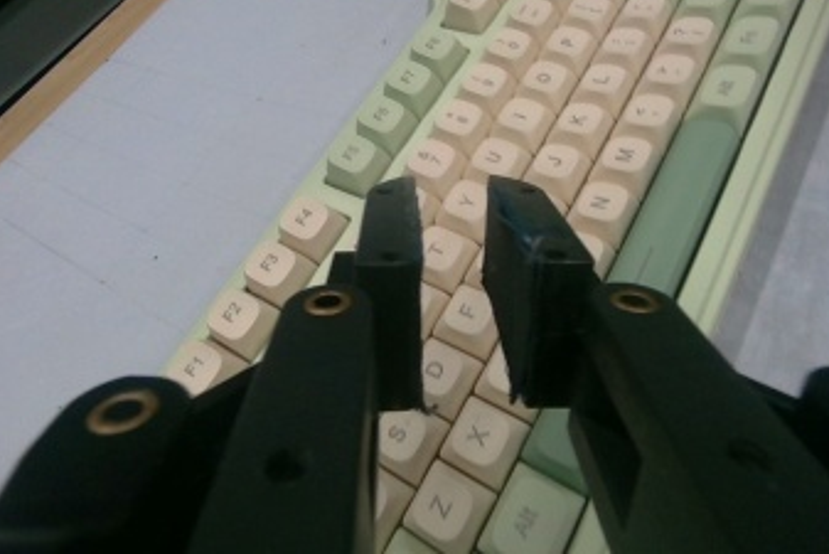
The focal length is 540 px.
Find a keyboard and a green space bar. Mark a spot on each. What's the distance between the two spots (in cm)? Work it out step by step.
Keyboard: pixel (598, 80), depth ≈ 18.1 cm
Green space bar: pixel (662, 240), depth ≈ 14.7 cm
Gap in the image plane ≈ 5.6 cm
Depth gap = 18.1 − 14.7 = 3.4 cm
Total distance = √(gap in the image plane² + depth gap²) = √(5.6² + 3.4²) = 6.6 cm
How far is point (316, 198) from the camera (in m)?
0.19
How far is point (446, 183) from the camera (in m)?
0.18
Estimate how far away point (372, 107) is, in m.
0.19
